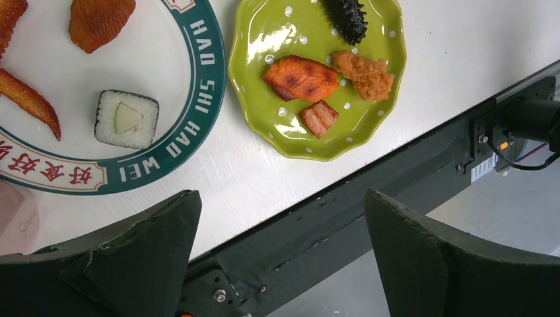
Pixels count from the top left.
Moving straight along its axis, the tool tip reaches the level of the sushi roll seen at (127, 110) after 84 mm.
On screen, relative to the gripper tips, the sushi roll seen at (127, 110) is higher.
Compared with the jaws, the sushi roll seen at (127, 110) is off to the left.
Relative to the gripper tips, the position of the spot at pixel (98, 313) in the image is lower.
